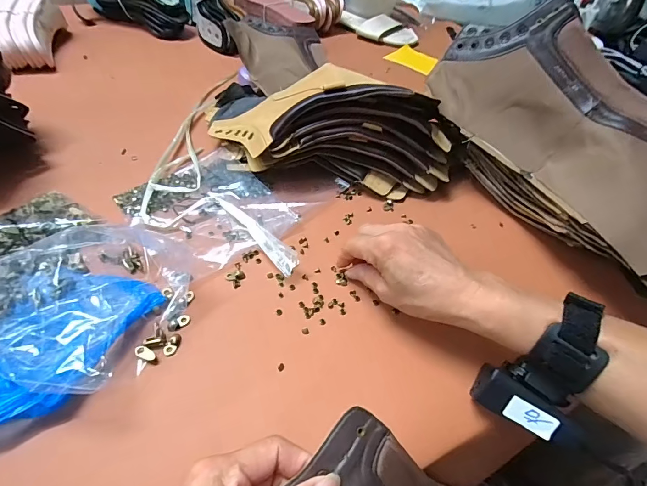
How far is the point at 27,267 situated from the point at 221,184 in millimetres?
197

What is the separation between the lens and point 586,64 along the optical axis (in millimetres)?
366

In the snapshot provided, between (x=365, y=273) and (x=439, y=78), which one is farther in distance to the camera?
(x=439, y=78)

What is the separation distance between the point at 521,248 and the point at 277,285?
271 mm

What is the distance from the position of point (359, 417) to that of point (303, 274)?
157 mm

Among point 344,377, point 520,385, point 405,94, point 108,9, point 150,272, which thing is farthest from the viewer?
point 108,9

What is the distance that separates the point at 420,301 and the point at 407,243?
0.149 ft

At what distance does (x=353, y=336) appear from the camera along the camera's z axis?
31.8 cm

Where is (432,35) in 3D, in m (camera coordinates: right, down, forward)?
(0.237, -0.452, 0.798)

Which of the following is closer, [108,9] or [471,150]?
[471,150]

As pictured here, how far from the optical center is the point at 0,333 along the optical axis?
0.942ft

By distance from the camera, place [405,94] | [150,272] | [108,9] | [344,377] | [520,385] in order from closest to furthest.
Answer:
[520,385] < [344,377] < [150,272] < [405,94] < [108,9]

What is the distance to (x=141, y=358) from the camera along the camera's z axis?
0.285m

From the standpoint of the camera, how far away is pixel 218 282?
0.341 metres

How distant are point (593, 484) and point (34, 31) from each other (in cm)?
123.0

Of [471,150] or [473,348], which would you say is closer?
[473,348]

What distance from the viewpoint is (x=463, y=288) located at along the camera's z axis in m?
0.271

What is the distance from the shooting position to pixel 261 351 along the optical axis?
0.304m

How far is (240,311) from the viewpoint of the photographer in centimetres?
32.6

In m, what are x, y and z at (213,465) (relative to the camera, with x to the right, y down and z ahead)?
(-0.057, 0.115, 0.189)

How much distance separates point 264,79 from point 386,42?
0.333m

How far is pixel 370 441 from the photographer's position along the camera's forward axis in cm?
22.3

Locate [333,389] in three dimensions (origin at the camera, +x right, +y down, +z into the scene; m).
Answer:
(0.008, 0.117, 0.293)
